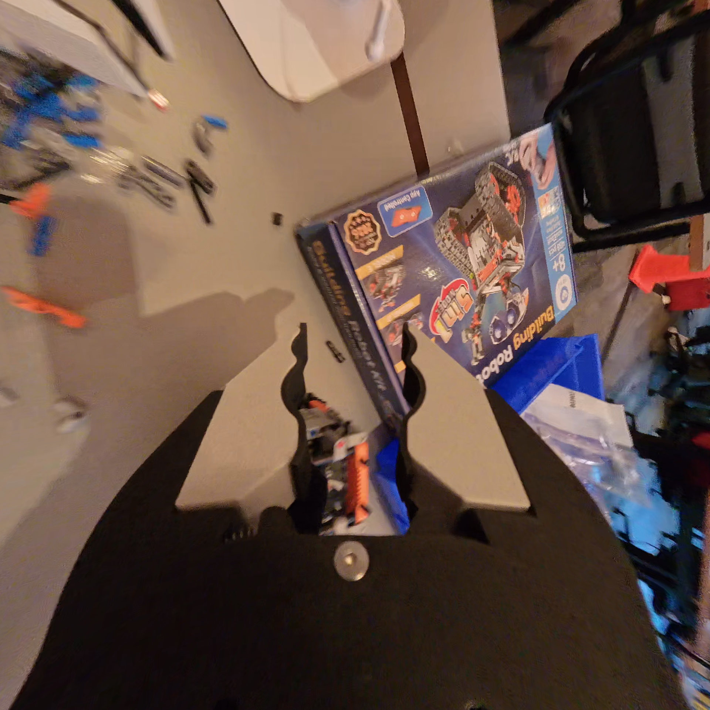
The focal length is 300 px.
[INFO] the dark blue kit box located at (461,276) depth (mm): 278
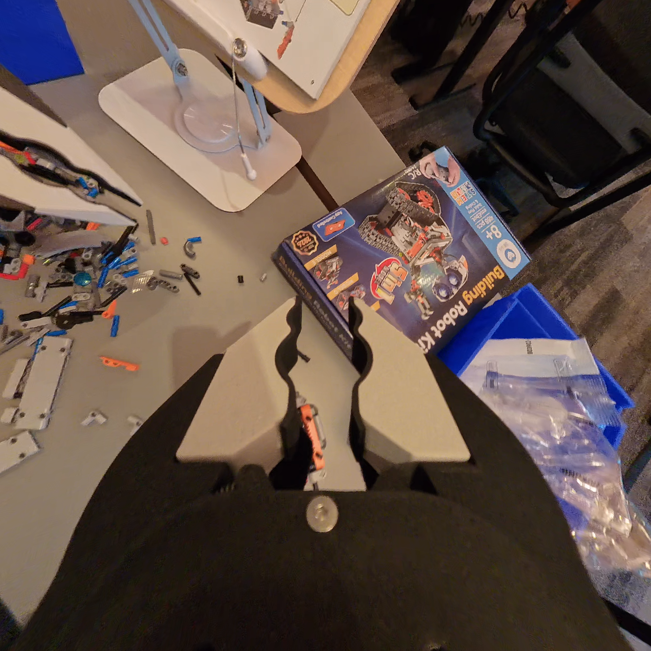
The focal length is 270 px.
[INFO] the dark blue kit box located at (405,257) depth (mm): 353
